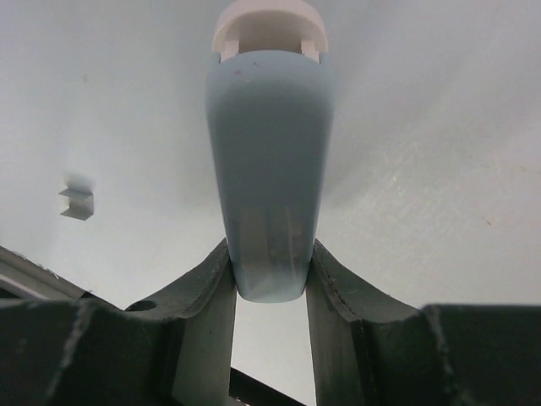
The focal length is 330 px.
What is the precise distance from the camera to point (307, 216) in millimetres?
93

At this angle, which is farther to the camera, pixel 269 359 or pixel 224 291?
pixel 269 359

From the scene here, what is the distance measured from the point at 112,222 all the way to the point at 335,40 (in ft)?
0.48

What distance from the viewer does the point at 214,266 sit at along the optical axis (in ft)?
0.34

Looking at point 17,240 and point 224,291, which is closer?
point 224,291

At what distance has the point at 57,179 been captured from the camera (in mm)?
176

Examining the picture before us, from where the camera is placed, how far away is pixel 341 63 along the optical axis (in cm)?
13.4

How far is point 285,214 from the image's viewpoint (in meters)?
0.09

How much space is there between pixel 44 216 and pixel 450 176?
0.22m

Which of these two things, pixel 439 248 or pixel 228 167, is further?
pixel 439 248

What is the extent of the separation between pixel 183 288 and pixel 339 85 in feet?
0.33

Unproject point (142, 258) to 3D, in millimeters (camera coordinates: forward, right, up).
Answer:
(191, -77, -31)

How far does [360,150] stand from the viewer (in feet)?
0.48

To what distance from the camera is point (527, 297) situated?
167 mm

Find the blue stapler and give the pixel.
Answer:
(270, 153)

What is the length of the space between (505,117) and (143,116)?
158 millimetres

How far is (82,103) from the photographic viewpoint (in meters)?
0.16

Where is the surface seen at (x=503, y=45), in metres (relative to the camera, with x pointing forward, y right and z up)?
(0.123, 0.087, 0.060)
